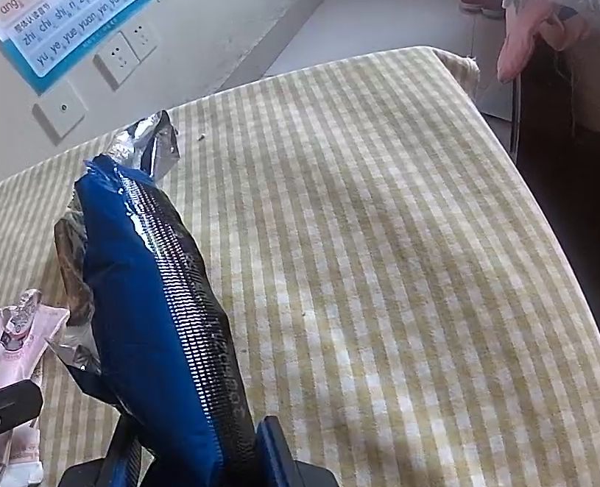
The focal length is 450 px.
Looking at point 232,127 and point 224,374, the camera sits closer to point 224,374.
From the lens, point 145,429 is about 89 mm away.
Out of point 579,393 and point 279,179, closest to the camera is point 579,393.
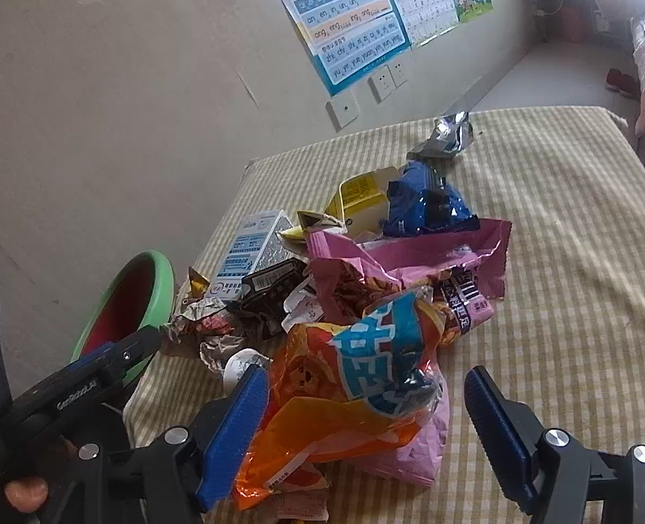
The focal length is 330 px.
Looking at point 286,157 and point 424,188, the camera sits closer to point 424,188.
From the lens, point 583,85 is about 1035 mm away.
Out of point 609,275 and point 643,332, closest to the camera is point 643,332.
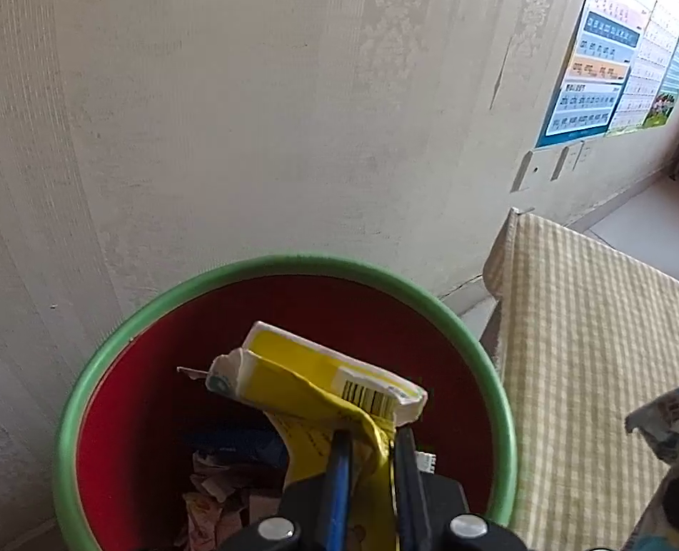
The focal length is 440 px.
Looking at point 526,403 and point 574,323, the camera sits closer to point 526,403.
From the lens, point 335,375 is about 132 mm away.
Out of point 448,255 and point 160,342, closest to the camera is point 160,342.
